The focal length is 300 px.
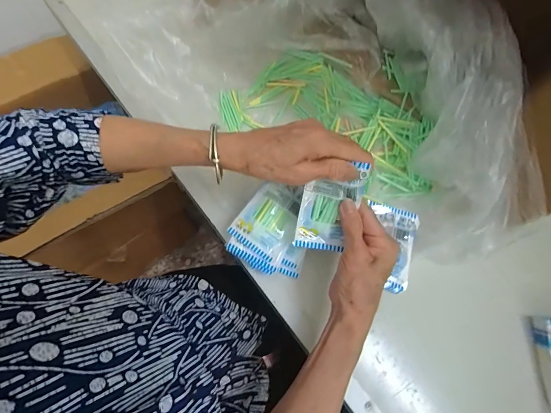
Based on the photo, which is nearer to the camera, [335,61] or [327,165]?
[327,165]

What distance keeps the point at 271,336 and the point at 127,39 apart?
521 millimetres

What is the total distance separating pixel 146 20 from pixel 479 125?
45.2 centimetres

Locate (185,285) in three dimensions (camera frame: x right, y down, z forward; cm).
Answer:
(-13.2, 11.7, 44.6)

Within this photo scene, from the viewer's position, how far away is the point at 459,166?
1.182ft

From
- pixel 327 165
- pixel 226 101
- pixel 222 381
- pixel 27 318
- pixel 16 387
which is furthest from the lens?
pixel 226 101

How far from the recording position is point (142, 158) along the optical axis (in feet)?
0.963

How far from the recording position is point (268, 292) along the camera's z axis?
38.0cm

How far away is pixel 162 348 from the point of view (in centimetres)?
28.3

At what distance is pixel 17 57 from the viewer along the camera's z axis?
0.640 meters

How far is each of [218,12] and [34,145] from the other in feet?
0.981

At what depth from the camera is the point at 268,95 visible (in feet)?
1.588

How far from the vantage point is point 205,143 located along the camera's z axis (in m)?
0.279

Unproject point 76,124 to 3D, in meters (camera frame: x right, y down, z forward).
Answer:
(-0.186, -0.077, 0.284)

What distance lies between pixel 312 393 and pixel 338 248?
0.143 metres

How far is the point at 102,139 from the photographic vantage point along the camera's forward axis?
0.285 meters

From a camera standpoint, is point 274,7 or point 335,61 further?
point 335,61

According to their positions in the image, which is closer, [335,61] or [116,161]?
[116,161]

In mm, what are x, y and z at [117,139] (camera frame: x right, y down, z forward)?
(-149, -63, 286)

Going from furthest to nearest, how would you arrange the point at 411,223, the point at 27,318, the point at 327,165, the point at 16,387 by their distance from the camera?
the point at 411,223 > the point at 327,165 > the point at 27,318 > the point at 16,387

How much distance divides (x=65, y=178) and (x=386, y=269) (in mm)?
346

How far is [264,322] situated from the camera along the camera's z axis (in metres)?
0.487

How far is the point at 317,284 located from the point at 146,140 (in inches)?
10.30
